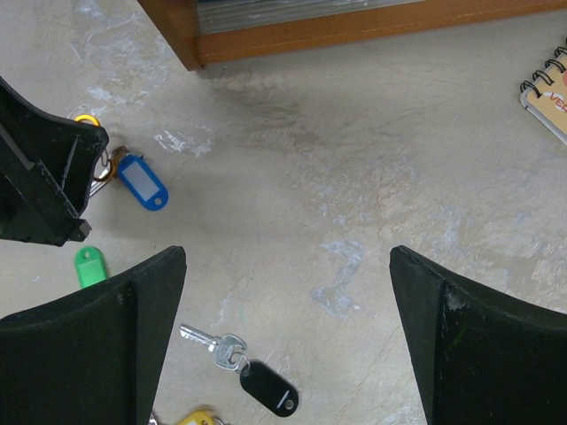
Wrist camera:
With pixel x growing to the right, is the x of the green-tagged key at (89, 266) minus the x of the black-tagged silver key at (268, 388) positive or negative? negative
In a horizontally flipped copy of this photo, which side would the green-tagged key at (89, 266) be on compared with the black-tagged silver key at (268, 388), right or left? right
